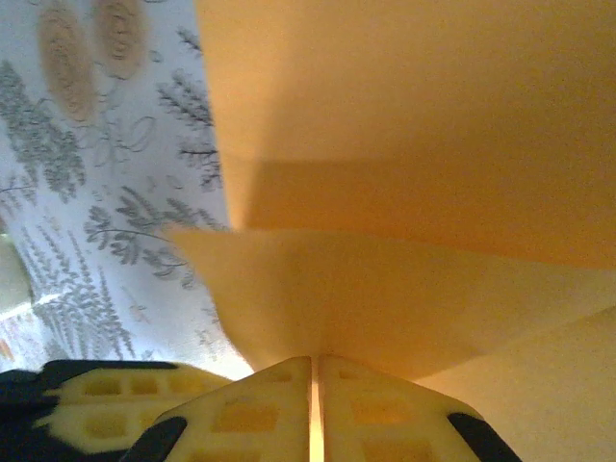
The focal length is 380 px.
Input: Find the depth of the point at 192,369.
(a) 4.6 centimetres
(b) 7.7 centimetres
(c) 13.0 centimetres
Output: (c)
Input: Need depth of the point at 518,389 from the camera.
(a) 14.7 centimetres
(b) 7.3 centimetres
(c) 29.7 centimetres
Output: (b)
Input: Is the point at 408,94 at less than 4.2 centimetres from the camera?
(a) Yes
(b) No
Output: (b)
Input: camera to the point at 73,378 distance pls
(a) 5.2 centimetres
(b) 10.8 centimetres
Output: (b)
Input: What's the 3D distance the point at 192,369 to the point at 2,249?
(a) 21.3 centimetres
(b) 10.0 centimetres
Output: (a)
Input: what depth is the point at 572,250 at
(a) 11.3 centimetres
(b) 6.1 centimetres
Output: (b)
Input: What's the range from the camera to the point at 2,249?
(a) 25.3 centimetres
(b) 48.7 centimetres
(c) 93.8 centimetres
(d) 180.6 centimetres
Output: (a)
